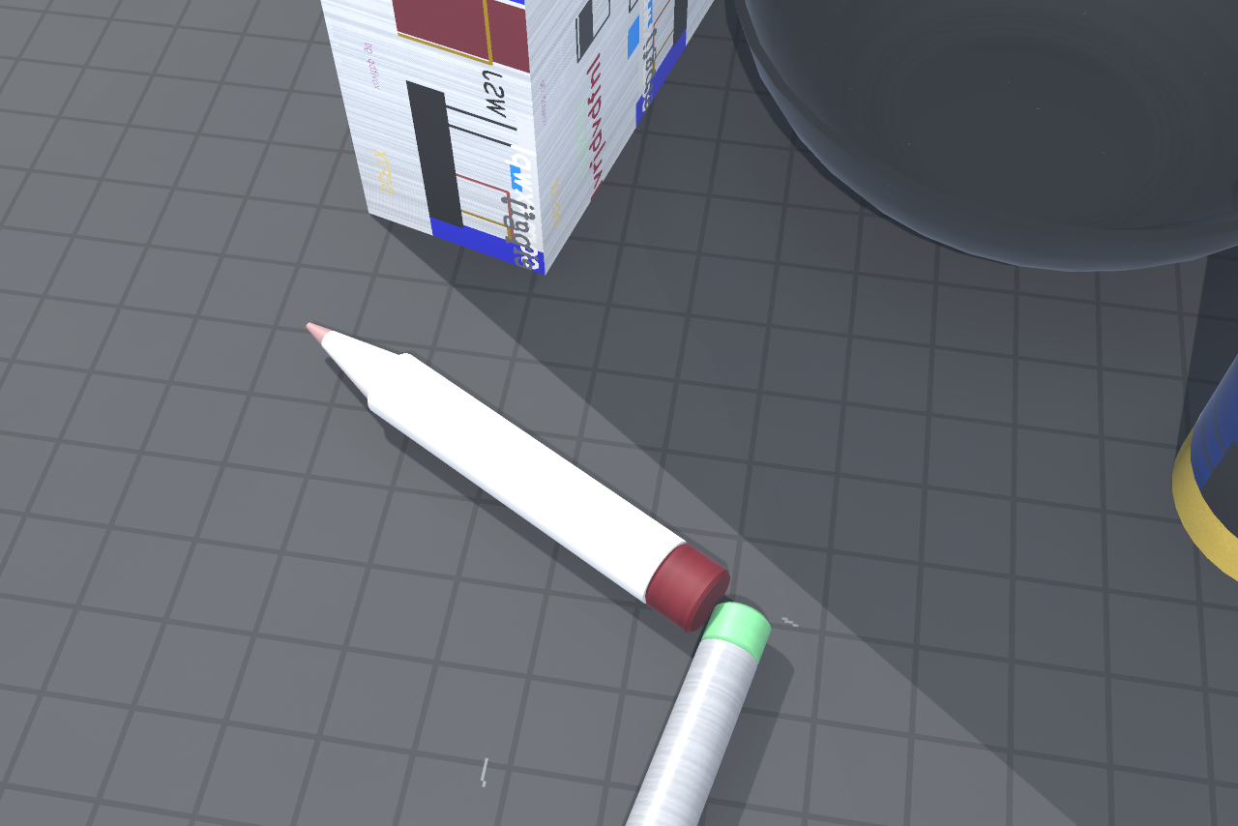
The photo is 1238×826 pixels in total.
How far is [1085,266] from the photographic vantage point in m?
0.36

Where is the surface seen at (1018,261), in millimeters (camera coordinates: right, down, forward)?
(105, -40, 371)

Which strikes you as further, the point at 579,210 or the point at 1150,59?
the point at 1150,59

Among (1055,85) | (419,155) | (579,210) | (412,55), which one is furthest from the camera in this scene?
(1055,85)

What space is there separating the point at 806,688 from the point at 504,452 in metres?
0.10

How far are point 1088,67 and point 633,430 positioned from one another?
0.20 meters

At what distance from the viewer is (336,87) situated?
0.46 meters

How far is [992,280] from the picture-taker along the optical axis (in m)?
0.41

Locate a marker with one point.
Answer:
(534,482)

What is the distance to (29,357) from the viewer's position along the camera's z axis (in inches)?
15.72

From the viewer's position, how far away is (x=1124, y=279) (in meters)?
0.41

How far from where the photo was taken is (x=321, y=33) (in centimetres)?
47.2

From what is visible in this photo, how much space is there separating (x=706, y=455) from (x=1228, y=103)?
0.20m

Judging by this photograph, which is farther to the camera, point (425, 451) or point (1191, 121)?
point (1191, 121)

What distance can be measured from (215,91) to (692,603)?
24.1 centimetres

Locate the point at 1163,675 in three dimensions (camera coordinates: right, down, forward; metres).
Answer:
(0.133, 0.064, 0.345)

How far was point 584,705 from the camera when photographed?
341 mm

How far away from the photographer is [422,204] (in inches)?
16.21
